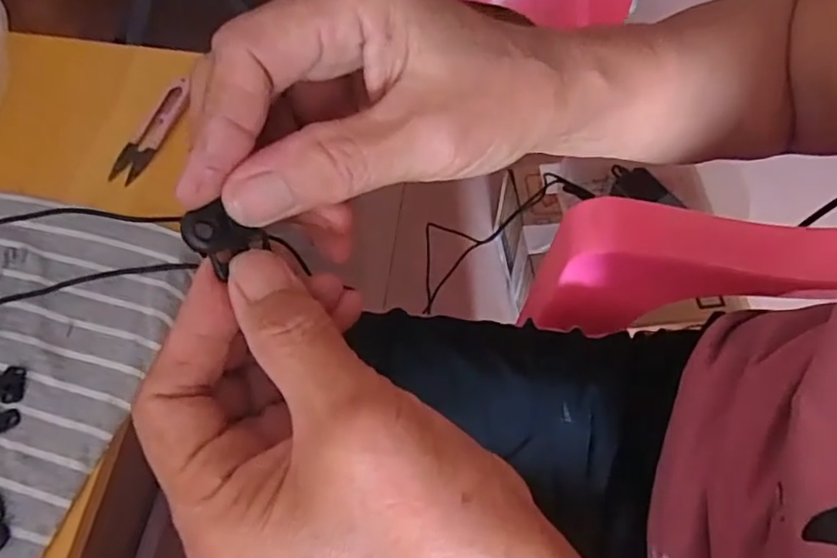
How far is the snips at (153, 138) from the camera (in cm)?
45.9
